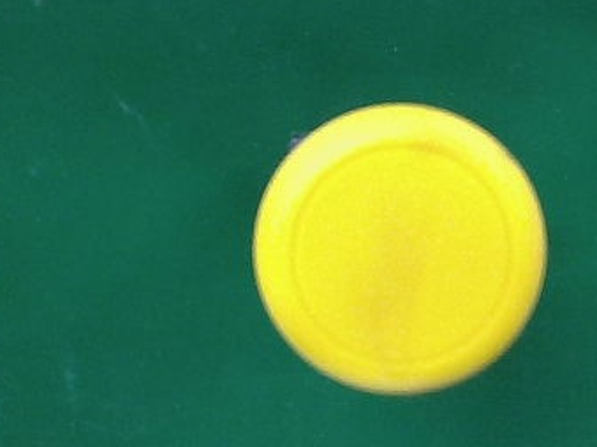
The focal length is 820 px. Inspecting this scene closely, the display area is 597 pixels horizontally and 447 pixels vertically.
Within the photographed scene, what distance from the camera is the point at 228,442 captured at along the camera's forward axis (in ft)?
0.607

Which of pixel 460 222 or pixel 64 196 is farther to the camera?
pixel 64 196

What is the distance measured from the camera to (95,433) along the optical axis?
18.6 cm

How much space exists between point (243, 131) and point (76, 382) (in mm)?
66

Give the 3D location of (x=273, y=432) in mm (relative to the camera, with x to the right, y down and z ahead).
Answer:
(-5, 46, 184)

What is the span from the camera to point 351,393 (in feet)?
0.598

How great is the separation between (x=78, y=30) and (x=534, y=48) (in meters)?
0.096

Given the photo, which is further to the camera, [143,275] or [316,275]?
[143,275]

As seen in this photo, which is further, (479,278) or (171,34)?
(171,34)

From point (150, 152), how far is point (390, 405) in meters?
0.076

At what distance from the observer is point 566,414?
180 mm

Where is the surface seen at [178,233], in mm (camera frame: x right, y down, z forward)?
(-26, 2, 178)

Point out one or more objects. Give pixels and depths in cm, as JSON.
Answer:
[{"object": "round yellow cap", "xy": [398, 249], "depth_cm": 14.2}]

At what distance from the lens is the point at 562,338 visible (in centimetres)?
17.8

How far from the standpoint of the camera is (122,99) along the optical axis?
0.572 feet

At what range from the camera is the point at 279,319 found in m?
0.148

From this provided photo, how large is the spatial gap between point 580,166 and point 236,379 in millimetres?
88

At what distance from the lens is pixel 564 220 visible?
0.174 metres
